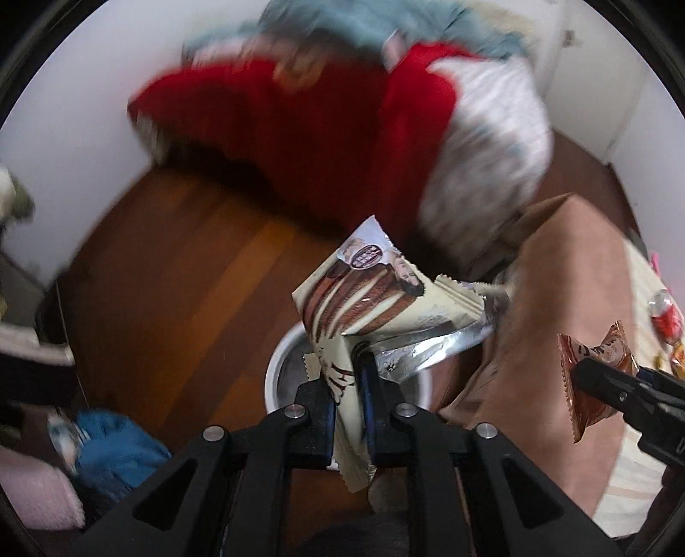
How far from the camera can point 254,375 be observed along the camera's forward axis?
62.0 cm

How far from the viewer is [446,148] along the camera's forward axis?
0.41m

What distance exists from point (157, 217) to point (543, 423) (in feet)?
4.29

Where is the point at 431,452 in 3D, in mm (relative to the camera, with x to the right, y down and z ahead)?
(22, 42, 56)

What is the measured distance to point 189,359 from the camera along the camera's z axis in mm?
632

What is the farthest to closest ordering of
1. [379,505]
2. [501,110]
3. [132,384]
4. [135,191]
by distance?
1. [135,191]
2. [132,384]
3. [379,505]
4. [501,110]

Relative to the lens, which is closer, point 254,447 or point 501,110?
point 254,447

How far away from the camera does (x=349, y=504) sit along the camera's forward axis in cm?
47.3

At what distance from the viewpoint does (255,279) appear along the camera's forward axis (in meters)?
0.74

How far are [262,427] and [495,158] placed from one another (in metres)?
0.50

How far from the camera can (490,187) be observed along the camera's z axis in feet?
1.32

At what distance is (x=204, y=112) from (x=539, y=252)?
99.4 centimetres

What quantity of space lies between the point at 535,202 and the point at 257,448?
0.60 m

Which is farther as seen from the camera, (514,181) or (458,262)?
(458,262)

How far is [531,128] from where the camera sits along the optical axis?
34.9 centimetres

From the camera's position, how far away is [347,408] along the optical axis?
9.1cm

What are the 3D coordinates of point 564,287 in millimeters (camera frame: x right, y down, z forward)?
(302, -5, 268)
